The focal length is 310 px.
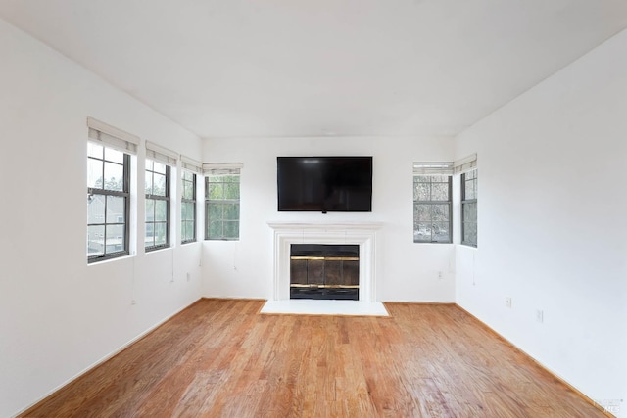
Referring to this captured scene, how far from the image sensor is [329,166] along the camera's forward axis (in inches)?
189

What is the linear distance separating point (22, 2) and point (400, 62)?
2464 mm

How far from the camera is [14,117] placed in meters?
2.06

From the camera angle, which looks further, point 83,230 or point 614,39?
point 83,230

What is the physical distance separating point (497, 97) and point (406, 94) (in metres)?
0.97

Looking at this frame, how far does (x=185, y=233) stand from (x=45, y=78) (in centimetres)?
277

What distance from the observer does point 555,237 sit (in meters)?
2.67

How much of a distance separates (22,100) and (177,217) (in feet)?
7.73

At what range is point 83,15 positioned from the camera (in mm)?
1900

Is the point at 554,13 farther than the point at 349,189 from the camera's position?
No

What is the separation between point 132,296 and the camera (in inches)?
128

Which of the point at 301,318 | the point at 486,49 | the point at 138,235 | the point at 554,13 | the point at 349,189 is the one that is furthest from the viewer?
the point at 349,189

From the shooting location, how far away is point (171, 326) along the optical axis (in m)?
3.74

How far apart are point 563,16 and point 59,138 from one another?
11.8ft

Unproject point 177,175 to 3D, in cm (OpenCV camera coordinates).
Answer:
(-189, -46, 430)

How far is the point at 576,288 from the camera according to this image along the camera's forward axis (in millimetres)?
2443

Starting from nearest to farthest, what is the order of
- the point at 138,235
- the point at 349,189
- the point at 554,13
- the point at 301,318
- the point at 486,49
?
the point at 554,13
the point at 486,49
the point at 138,235
the point at 301,318
the point at 349,189

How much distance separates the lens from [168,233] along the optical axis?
4.17 m

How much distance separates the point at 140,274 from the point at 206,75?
223 cm

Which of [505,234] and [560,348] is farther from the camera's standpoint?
[505,234]

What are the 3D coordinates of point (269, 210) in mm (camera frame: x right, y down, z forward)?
(-700, 31, 4957)

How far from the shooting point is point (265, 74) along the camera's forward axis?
2.70 m

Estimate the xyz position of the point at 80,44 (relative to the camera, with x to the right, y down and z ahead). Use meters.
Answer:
(-1.69, -1.20, 2.24)
